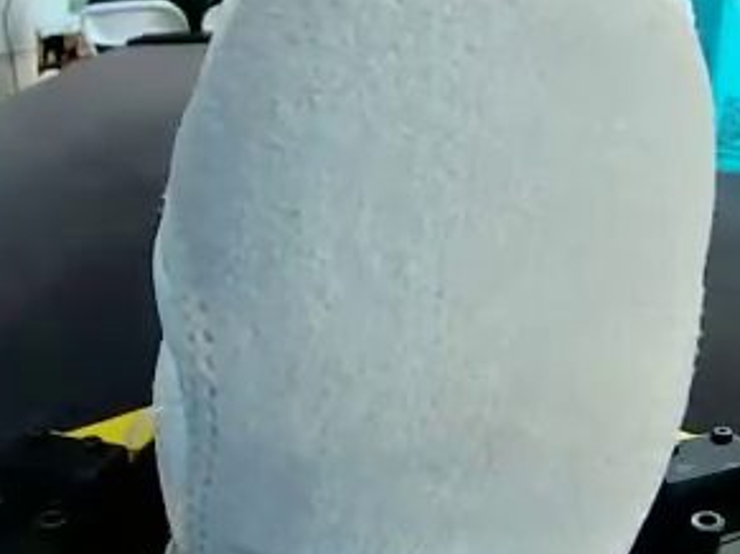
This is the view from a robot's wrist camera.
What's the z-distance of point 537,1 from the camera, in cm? roughly 4.5cm
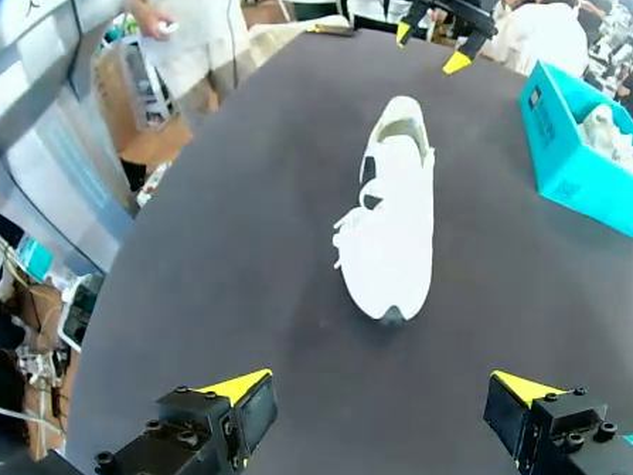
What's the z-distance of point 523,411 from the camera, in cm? roughly 6.2cm
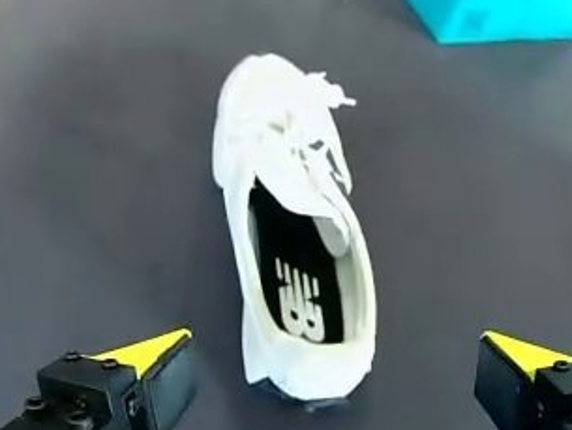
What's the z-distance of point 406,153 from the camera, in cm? roughly 36.4cm
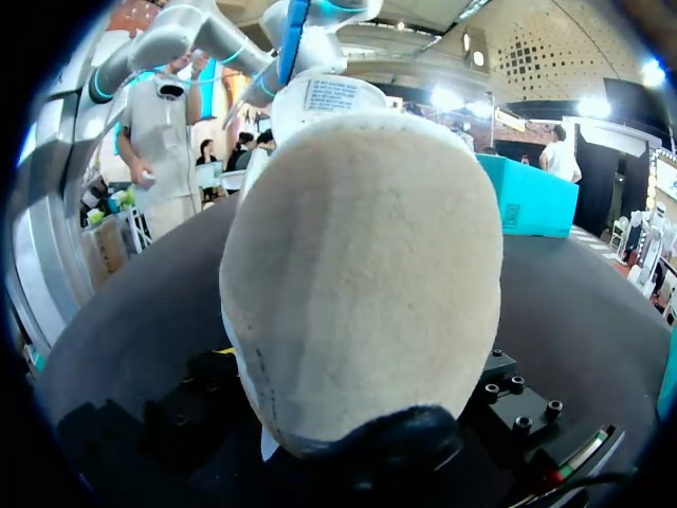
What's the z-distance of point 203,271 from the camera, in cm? roughly 21.9cm
